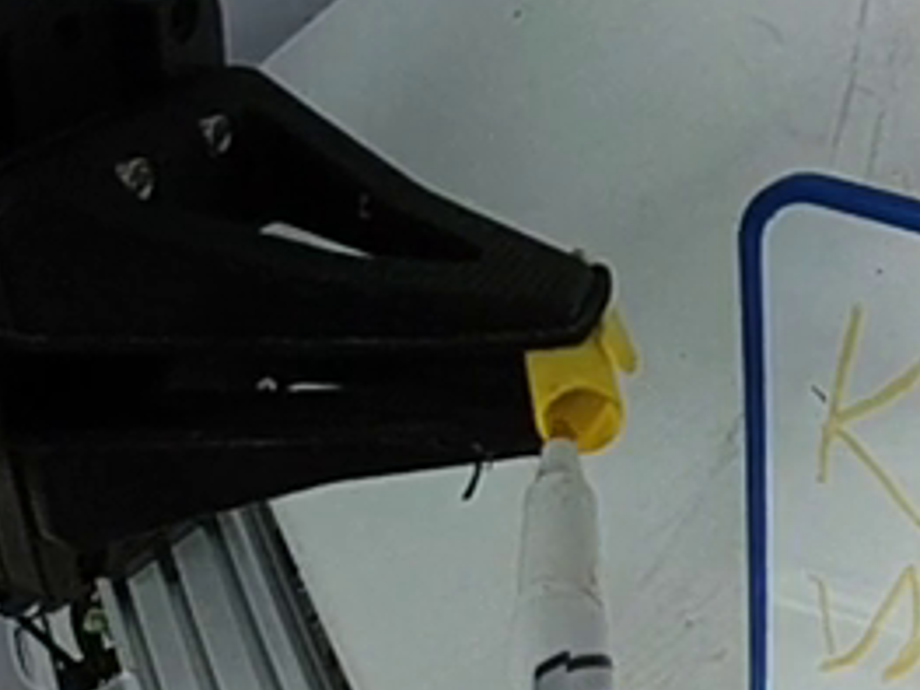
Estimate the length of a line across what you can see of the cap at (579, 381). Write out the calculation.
True size ≈ 1.2 cm
Opposite edges: (526, 381), (620, 381)
Size in pixels = 620 − 526 = 94 px
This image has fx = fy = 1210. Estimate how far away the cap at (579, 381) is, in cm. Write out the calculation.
Depth = focal length × true size / size in pixels = 1210 × 1.2 / 94 = 15.4 cm
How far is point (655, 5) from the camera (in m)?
0.57
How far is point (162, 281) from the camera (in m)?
0.15
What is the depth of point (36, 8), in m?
0.17
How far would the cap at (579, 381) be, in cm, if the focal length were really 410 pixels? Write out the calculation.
Depth = focal length × true size / size in pixels = 410 × 1.2 / 94 = 5.2 cm
